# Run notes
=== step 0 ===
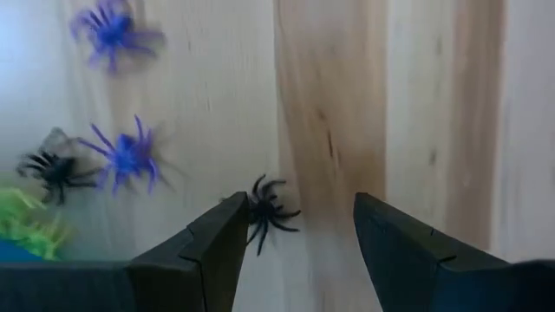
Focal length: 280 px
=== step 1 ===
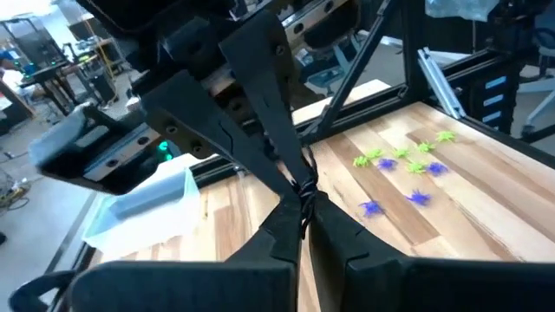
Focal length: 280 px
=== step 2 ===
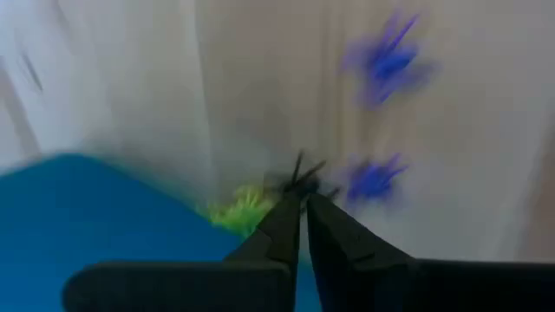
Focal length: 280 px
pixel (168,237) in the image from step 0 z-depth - 12.2 cm
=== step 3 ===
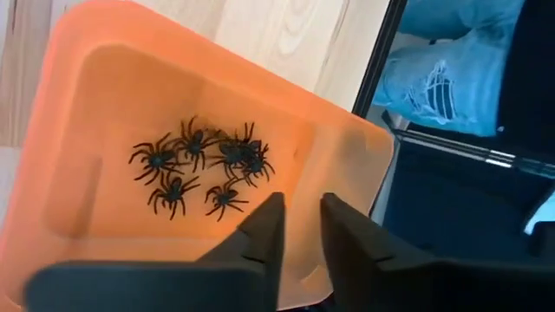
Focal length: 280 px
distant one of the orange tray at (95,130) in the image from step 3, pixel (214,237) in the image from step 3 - Pixel (214,237) in the image from step 3
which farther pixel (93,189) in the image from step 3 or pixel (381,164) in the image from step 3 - Pixel (381,164) in the image from step 3
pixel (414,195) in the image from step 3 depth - 174.4 cm
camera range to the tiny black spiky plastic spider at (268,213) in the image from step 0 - 11.9 cm
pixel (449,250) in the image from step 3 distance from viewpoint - 158.9 cm
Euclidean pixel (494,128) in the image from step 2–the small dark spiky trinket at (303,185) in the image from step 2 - 7.9 cm
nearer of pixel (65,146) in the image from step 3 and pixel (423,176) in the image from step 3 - Pixel (65,146) in the image from step 3
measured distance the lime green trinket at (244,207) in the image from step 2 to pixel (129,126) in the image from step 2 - 6.3 cm
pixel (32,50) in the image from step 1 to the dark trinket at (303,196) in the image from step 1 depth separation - 462.4 cm
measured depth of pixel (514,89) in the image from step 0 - 11.0 cm
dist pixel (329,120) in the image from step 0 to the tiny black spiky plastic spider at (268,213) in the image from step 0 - 4.6 cm
